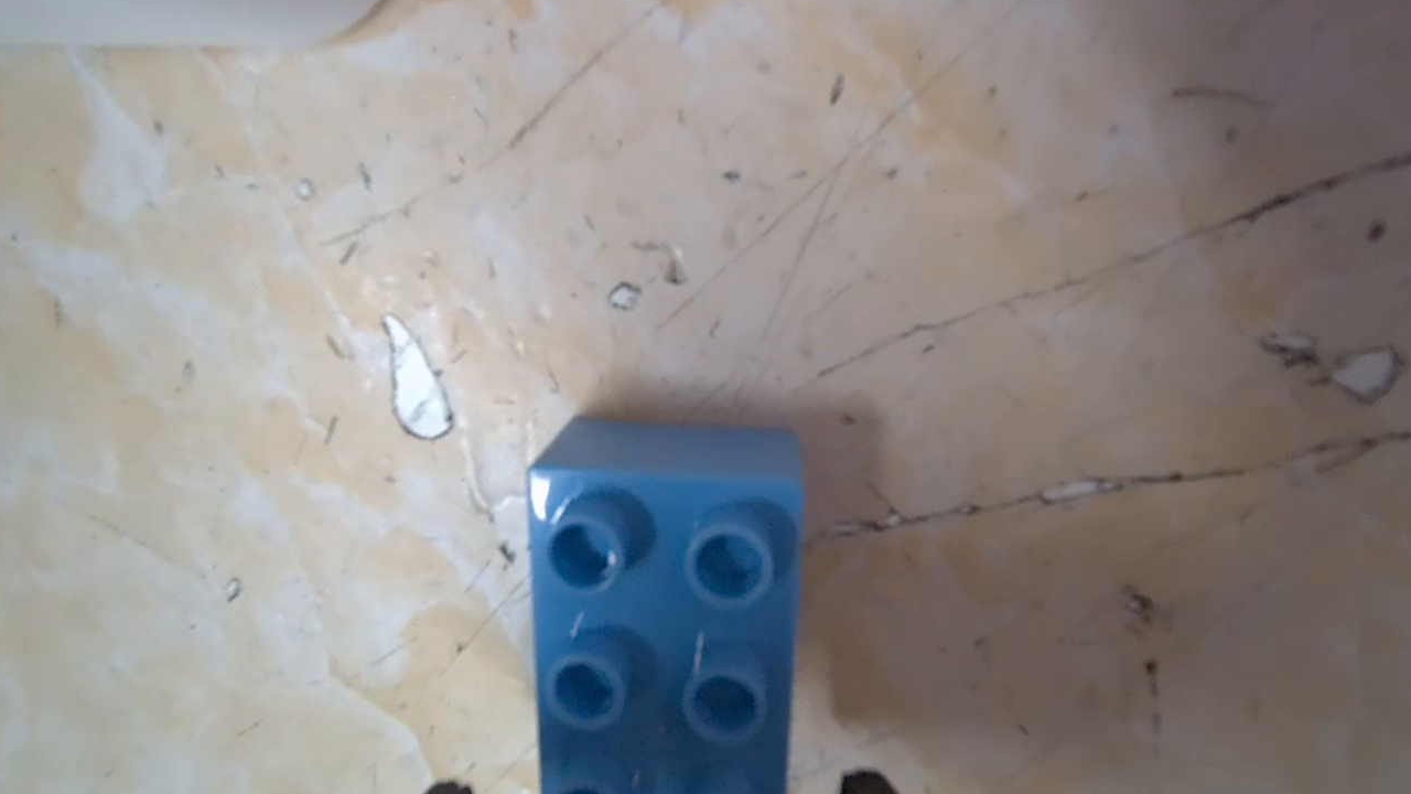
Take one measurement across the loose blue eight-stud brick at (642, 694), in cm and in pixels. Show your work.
Actual span ≈ 3.0 cm
Opposite edges: (537, 688), (791, 703)
Span in the image = √((791 - 537)² + (703 - 688)²) = 254 px
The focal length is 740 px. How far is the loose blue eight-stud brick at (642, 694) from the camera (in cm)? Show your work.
Depth = focal length · actual span / span in the image = 740 · 3.0 / 254 = 8.7 cm
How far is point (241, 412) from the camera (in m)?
0.113
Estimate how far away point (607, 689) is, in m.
0.090
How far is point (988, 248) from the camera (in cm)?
9.1
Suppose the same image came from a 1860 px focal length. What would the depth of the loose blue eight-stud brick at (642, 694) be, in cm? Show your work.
Depth = focal length · actual span / span in the image = 1860 · 3.0 / 254 = 22.0 cm
